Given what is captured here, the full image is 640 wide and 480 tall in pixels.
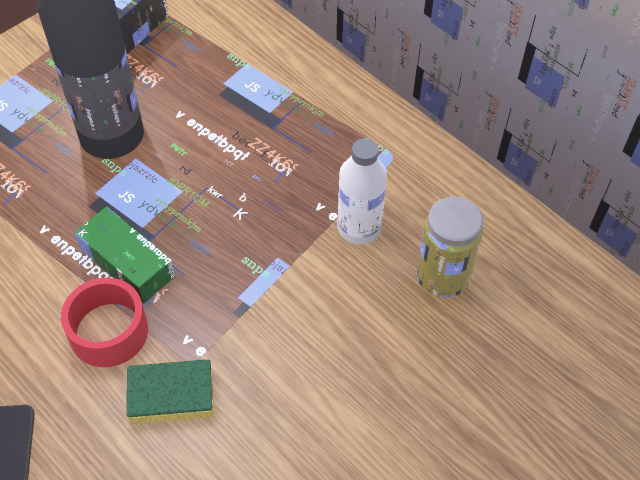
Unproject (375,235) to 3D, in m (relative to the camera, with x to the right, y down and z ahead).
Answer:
(0.070, -0.006, 1.184)

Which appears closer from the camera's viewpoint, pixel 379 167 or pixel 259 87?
pixel 379 167

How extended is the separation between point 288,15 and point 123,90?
34.3cm

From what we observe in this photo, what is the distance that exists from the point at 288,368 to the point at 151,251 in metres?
0.218

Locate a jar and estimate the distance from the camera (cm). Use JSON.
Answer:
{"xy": [449, 246], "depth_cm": 105.3}

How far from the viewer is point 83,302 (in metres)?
1.106

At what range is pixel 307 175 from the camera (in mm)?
1246

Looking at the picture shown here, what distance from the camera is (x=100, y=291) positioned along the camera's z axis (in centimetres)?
110.9

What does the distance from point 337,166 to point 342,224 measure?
0.116m

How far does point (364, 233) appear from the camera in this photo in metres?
1.167

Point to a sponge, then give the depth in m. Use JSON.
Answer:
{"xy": [169, 391], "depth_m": 1.046}

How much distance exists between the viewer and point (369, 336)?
111.5 centimetres

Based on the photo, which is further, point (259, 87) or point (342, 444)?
point (259, 87)

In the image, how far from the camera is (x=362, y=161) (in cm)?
106.9

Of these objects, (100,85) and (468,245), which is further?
(100,85)

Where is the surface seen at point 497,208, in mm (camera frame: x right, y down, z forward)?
(230, -41, 1219)

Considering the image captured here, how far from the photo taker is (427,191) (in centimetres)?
123.3

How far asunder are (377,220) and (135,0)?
0.489 meters

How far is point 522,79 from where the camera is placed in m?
1.422
